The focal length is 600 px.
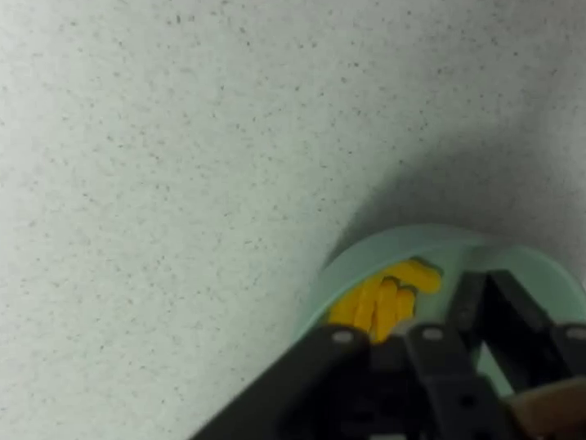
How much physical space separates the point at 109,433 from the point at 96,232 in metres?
0.14

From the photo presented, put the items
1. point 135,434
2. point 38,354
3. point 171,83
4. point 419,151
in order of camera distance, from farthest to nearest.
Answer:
1. point 135,434
2. point 38,354
3. point 419,151
4. point 171,83

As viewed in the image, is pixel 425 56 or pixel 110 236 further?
pixel 110 236

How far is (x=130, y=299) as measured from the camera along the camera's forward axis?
340 millimetres

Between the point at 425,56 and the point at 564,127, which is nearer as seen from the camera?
the point at 425,56

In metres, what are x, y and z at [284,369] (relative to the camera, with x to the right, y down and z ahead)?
(-0.002, 0.028, 0.114)

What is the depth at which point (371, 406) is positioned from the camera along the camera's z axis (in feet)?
0.38

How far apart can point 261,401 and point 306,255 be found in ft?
0.78

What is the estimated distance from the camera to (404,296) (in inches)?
13.72

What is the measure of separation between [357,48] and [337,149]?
5.2cm

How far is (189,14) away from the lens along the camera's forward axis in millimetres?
276

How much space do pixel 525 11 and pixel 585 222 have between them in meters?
0.14

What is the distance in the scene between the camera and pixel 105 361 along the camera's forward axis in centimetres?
35.7

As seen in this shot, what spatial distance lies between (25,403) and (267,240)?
0.17 m

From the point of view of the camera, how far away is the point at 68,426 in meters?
0.37

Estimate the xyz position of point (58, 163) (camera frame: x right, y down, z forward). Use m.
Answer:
(-0.109, -0.026, 0.301)

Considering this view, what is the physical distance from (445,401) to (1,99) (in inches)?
10.10

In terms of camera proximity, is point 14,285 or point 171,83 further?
point 14,285

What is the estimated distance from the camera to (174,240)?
0.33m

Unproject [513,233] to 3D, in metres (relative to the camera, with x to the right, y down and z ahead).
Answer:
(0.135, 0.008, 0.353)

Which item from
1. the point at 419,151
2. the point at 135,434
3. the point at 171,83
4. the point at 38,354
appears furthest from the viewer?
the point at 135,434

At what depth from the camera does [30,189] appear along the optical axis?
30.5 cm

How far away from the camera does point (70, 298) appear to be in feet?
1.10
